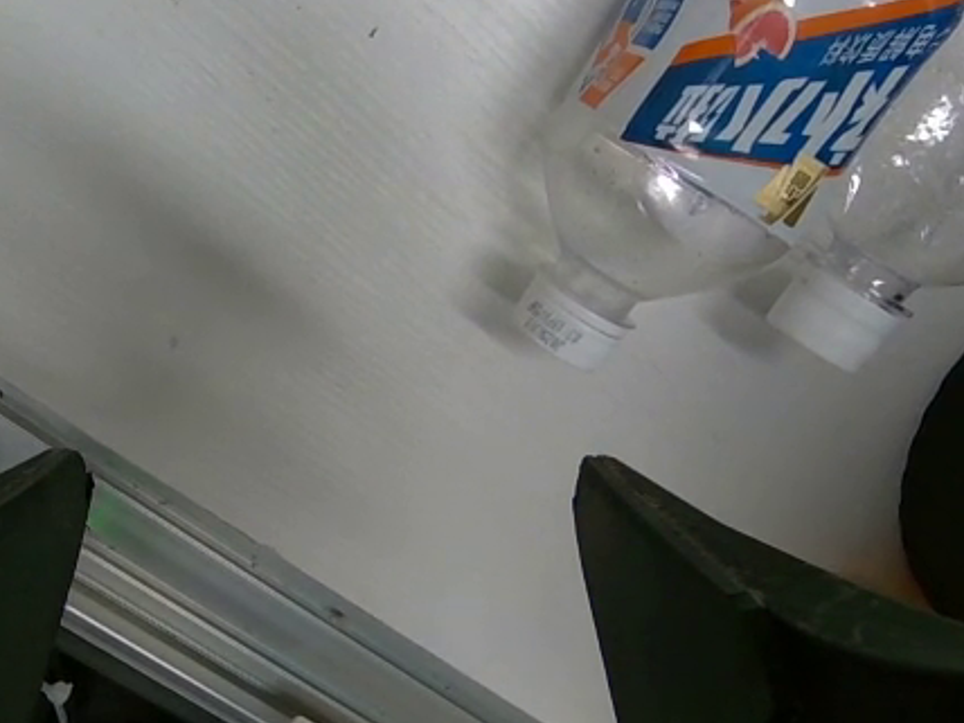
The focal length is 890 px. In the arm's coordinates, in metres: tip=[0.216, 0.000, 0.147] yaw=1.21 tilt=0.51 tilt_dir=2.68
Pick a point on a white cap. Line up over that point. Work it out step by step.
White cap: at (841, 325)
Going straight down, the gripper lands at: (316, 263)
Error right in the image ≈ 0.146 m
Error up in the image ≈ -0.007 m
Image right, in the arm's axes = (cos(yaw), sin(yaw)) = (cos(1.21), sin(1.21)) = (0.353, 0.936)
Image up, in the arm's axes = (-sin(yaw), cos(yaw)) = (-0.936, 0.353)
Move = error right × image right + error up × image up = 0.146 × (0.353, 0.936) + (-0.007) × (-0.936, 0.353) = (0.058, 0.134) m
New position = tip + move = (0.216, 0.000) + (0.058, 0.134) = (0.274, 0.134) m
Length of the move = √(0.058² + 0.134²) = 0.146 m
Already lined up (within 0.02 m)? 0.146 ≥ 0.02, so no
